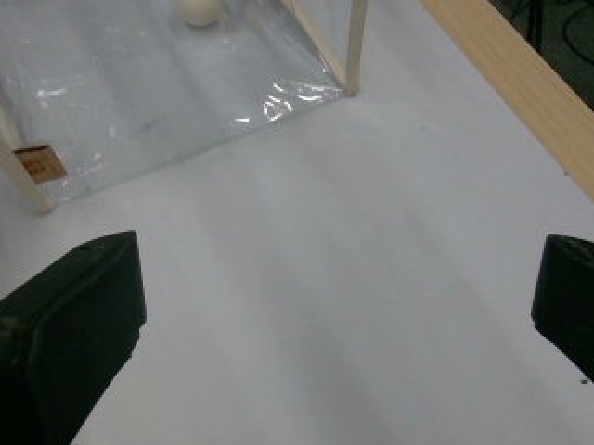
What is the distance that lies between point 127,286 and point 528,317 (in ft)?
0.888

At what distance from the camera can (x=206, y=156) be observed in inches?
11.61

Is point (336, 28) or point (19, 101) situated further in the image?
point (336, 28)

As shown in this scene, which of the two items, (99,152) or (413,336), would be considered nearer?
(413,336)

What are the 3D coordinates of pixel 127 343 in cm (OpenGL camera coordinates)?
(-3.3, -2.4, -8.0)

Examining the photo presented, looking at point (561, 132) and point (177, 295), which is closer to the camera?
point (177, 295)

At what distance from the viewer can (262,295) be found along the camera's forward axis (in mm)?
257

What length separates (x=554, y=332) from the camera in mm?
83

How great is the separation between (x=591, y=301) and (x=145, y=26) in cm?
37.0

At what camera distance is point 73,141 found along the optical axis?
0.290m

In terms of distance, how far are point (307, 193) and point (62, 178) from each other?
16.9 centimetres

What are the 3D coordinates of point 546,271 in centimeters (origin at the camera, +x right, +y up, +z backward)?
(5.2, -1.0, -8.3)

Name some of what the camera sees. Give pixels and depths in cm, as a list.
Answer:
- small tan label (39,165): 23.3 cm

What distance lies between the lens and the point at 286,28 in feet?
1.162

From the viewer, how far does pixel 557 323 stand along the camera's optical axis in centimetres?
8.1

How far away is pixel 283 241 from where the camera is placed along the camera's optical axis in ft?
0.895

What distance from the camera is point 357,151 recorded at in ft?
1.013

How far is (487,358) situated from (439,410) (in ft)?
0.154
